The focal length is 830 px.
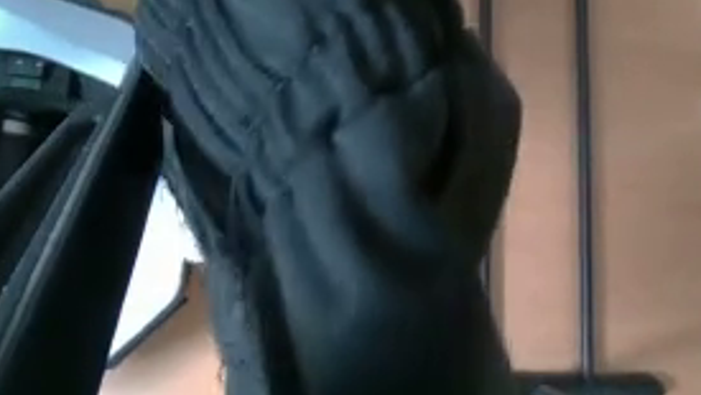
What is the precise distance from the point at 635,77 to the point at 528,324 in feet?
1.498

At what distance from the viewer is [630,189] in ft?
4.440

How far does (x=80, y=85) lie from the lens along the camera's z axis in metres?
1.066

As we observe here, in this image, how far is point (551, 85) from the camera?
4.455 ft

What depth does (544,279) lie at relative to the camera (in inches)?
52.39

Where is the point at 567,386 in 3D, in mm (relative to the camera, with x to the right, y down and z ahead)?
(338, 294, 1288)

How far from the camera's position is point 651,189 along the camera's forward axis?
4.448ft

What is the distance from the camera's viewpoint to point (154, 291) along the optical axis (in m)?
1.045

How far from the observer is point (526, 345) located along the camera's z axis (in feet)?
4.319

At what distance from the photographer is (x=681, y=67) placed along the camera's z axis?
4.518 feet

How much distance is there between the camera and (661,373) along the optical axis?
1.330 meters

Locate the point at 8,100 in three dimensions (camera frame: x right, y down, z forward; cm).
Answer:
(-43.7, -12.5, 107.4)

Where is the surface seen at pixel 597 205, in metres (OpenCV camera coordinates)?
(0.408, 0.013, 1.347)
